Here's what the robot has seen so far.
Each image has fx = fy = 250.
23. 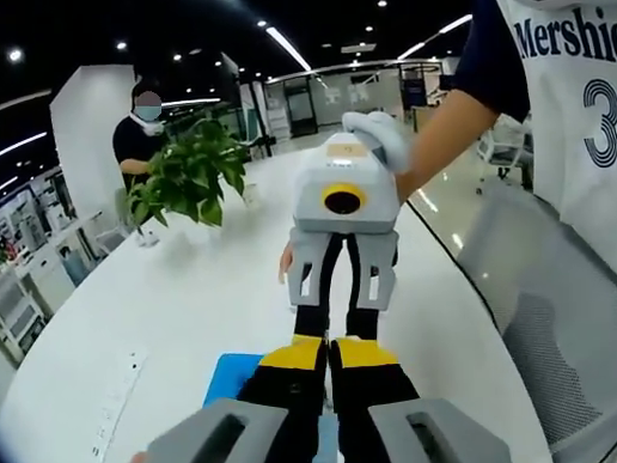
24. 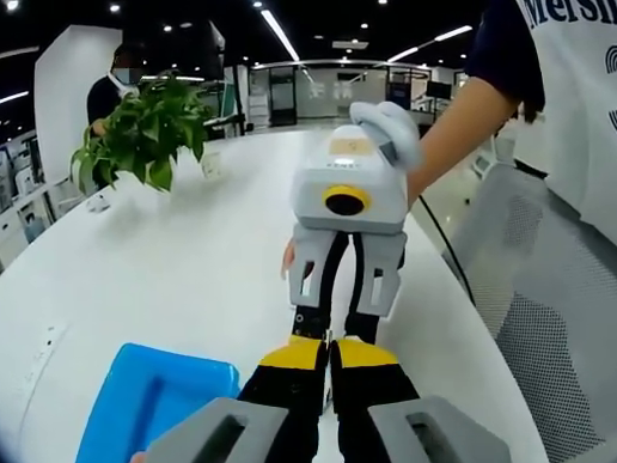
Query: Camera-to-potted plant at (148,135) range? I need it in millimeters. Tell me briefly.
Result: It's roughly 405mm from the lens.
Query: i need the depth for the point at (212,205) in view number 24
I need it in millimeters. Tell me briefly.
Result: Close to 578mm.
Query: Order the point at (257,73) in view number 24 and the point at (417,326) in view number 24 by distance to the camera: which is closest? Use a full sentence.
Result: The point at (417,326) in view number 24 is the nearer one.
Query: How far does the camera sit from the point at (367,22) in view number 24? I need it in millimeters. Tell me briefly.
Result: Around 3368mm.
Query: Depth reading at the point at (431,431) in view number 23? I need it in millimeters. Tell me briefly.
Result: About 44mm from the camera.
